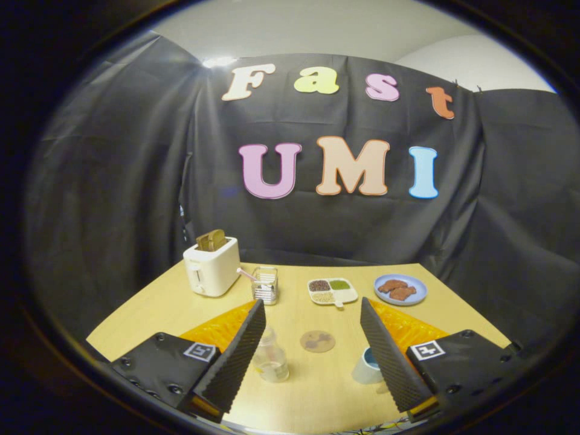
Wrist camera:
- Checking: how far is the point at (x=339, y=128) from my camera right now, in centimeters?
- Estimated at 84.4 cm.
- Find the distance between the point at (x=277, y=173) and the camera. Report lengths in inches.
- 36.2 in.
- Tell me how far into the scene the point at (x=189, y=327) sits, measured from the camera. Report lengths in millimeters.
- Estimated at 397 mm.
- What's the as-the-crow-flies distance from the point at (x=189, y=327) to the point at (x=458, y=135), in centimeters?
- Estimated: 158.3 cm.
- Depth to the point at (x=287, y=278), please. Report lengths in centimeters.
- It's 70.1 cm away.
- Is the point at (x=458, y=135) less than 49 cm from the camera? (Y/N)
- N.
